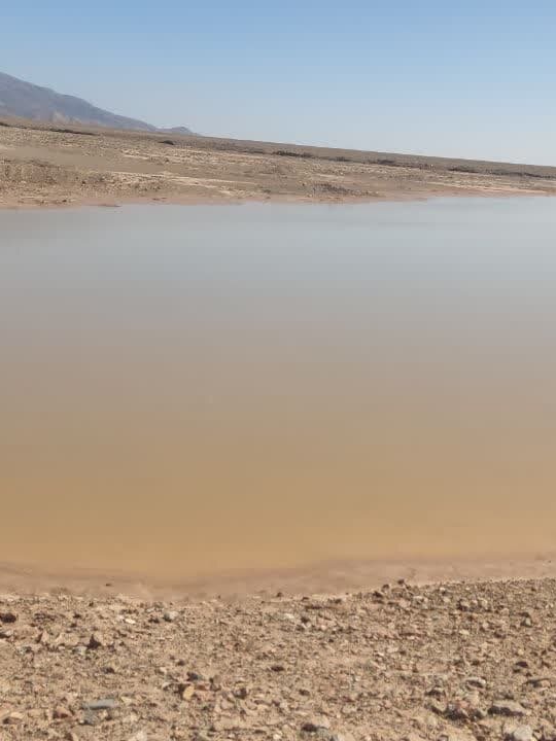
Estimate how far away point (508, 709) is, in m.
3.46
